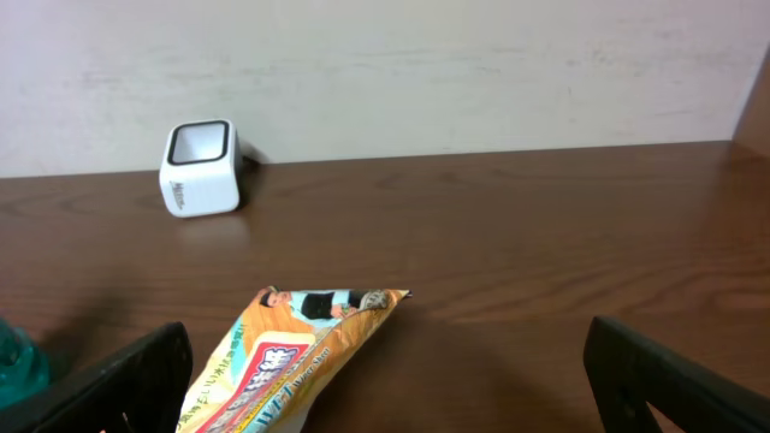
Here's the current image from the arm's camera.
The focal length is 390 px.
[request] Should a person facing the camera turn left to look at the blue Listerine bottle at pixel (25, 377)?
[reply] No
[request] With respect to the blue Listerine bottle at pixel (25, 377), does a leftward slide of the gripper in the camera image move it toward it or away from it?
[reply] Toward it
